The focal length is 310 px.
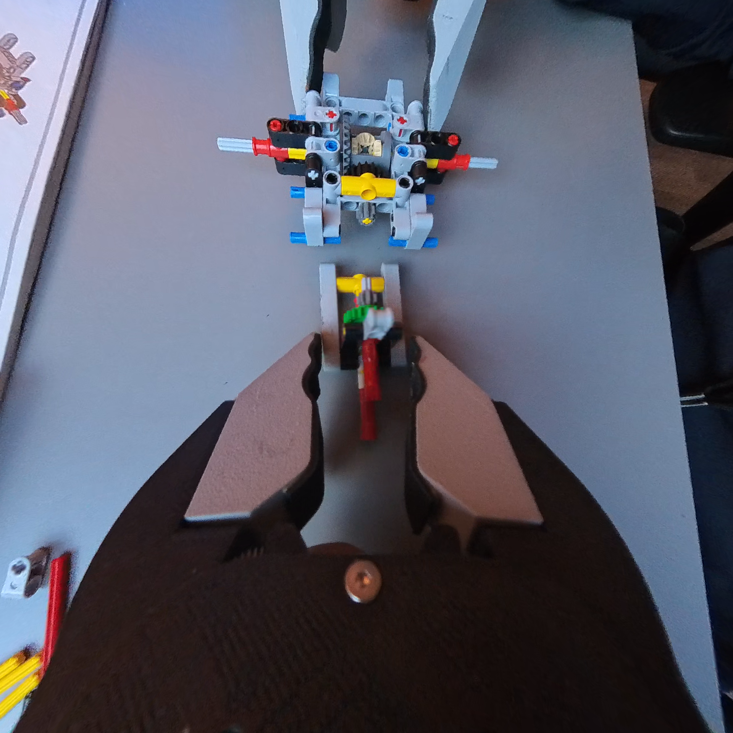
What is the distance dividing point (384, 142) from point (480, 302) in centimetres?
9.2

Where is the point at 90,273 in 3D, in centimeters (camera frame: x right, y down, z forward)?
(-13.7, -4.6, 15.3)

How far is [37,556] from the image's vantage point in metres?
0.122

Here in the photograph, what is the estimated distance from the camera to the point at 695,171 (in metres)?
1.118

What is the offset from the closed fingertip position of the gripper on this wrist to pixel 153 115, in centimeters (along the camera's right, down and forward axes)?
(-12.2, -12.9, 2.5)

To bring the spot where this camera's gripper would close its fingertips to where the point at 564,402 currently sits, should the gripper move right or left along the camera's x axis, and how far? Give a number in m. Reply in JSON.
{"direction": "right", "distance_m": 0.104}

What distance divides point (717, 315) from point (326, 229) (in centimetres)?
23.8

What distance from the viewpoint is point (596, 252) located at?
0.183m

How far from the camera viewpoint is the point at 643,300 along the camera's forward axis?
178mm

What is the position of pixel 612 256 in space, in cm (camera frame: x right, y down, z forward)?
(14.7, -6.5, 18.3)

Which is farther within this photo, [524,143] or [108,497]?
[524,143]

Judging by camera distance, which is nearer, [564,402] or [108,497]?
[108,497]

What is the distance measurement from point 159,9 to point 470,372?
0.973ft

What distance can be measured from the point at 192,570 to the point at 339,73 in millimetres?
264

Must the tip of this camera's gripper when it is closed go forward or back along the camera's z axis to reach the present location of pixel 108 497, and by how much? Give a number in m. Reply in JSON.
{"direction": "back", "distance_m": 0.020}

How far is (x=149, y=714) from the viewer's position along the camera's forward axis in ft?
0.124

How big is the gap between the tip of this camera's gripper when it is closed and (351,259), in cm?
4.7

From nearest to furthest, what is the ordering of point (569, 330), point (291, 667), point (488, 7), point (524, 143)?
point (291, 667)
point (569, 330)
point (524, 143)
point (488, 7)

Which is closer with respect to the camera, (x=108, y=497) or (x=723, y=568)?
(x=108, y=497)

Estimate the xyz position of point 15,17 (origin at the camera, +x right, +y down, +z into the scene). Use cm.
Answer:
(-20.4, -20.3, 17.9)

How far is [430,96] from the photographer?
13.9cm

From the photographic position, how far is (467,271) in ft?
0.567

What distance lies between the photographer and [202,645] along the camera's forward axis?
43 millimetres

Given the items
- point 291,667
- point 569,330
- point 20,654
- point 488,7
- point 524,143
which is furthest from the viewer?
point 488,7

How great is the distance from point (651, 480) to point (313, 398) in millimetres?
175

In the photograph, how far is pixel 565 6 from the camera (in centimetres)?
22.9

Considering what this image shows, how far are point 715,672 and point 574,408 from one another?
0.413 feet
